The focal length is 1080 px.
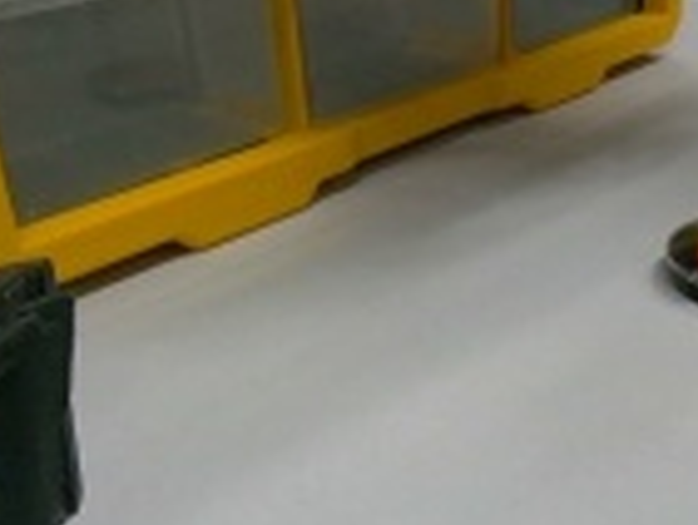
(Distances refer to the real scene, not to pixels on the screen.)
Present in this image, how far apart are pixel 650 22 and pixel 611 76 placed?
4.0 cm

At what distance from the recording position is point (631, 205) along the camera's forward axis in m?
0.391

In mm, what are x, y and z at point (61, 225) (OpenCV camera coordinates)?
(-89, -12, 355)

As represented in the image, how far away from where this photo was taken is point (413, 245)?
14.87 inches

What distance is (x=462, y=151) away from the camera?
1.510 feet

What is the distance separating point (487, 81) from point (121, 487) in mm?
271

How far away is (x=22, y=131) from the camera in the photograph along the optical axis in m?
0.345

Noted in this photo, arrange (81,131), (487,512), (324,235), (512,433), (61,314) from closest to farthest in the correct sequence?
(61,314) → (487,512) → (512,433) → (81,131) → (324,235)

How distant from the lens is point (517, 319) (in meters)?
0.321

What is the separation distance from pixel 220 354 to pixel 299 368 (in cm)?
2.7

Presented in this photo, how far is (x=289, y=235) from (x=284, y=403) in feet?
0.363

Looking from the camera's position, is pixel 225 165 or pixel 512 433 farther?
pixel 225 165

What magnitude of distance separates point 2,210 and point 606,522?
20.3cm

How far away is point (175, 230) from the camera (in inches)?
14.80

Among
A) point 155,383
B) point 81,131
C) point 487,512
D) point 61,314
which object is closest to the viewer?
point 61,314

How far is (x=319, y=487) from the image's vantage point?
0.256 metres

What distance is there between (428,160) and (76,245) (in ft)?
0.517

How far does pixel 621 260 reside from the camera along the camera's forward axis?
352 mm

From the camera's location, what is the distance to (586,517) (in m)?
0.235

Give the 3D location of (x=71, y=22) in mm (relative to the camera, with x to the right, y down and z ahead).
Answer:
(-83, -73, 343)

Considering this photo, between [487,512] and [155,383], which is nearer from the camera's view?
[487,512]

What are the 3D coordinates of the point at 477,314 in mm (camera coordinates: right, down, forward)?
(40, 16, 326)
